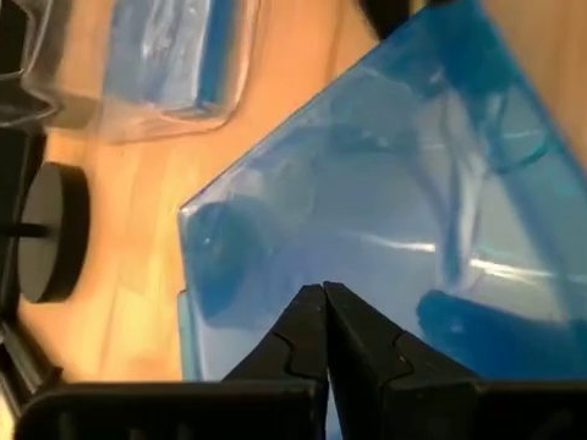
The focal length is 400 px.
camera to the point at (95, 366) distance pls
Measure in centimeters. Use a full sentence.
From the lens, the point at (95, 366) is about 34.4 centimeters away.

camera to the point at (508, 104) distance pls
Measure in centimeters. Use a full sentence.
From the lens, the point at (508, 104) is about 13.0 centimeters away.

camera to the point at (5, 287) distance pls
Measure in centimeters. Use a full sentence.
From the lens, the point at (5, 287) is about 50.0 centimeters away.

camera to the point at (50, 241) distance pls
Measure in centimeters. Use a full sentence.
From the lens, the point at (50, 241) is about 38.6 centimeters away.

camera to the point at (420, 246) distance pls
Measure in centimeters. Use a full sentence.
From the lens, the point at (420, 246) is about 14.4 centimeters away.

camera to the point at (349, 348) distance pls
Measure in centimeters. Use a full sentence.
From the lens, the point at (349, 348) is about 7.7 centimeters away.

